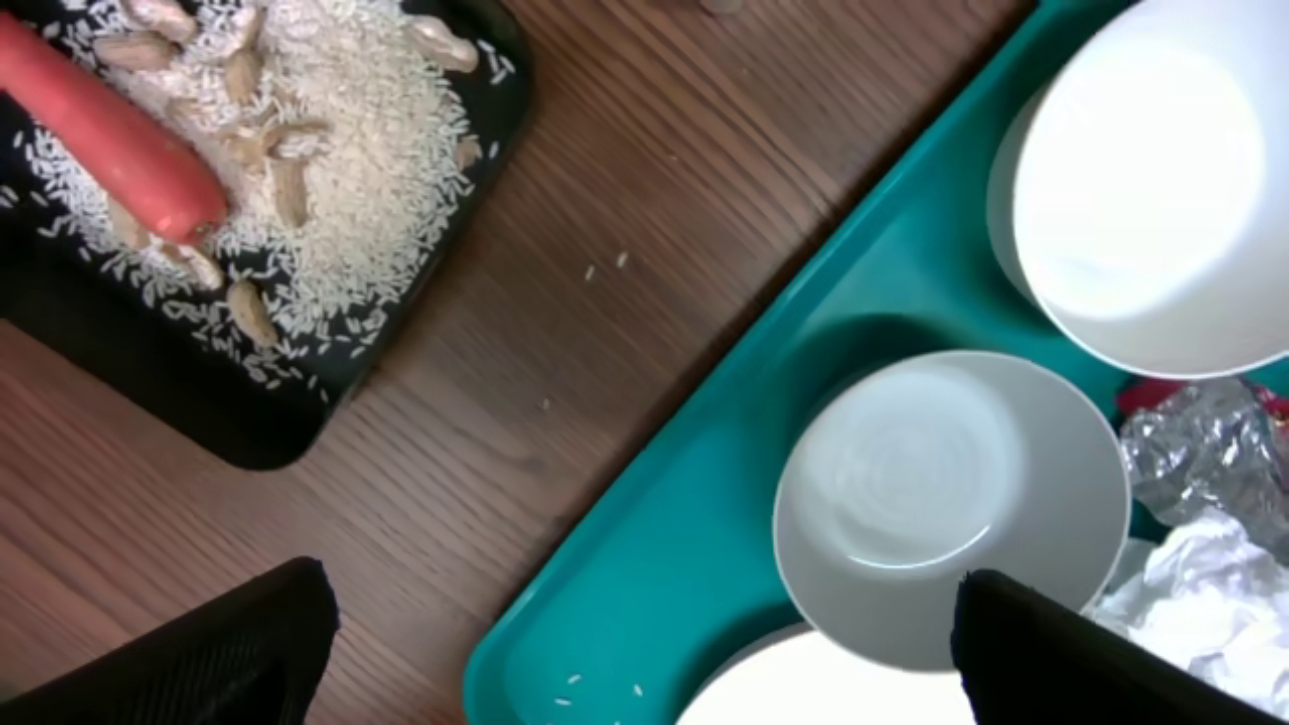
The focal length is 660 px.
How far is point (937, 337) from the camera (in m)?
0.25
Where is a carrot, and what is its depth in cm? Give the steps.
Pixel: (111, 131)
Endpoints: (74, 156), (127, 98)
Size in pixels = sqrt((127 - 74)^2 + (156 - 98)^2) = 79 px
Physical size: about 2.7 cm
Distance from the camera = focal length * physical size / size in pixels = 660 * 2.7 / 79 = 22.6 cm
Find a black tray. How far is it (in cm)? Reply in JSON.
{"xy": [202, 393], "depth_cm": 26.0}
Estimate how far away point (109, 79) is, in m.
0.24
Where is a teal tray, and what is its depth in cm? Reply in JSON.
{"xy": [685, 544], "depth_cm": 27.9}
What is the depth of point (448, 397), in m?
0.27
